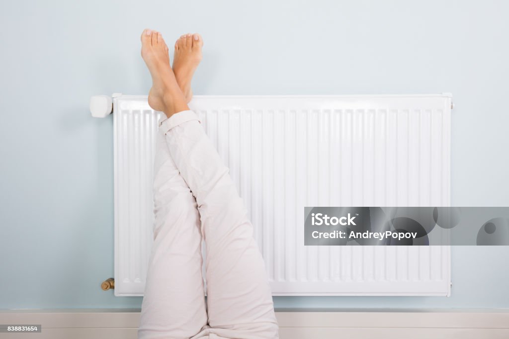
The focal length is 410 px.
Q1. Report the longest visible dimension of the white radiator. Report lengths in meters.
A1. 1.0m.

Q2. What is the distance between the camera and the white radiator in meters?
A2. 1.2m.

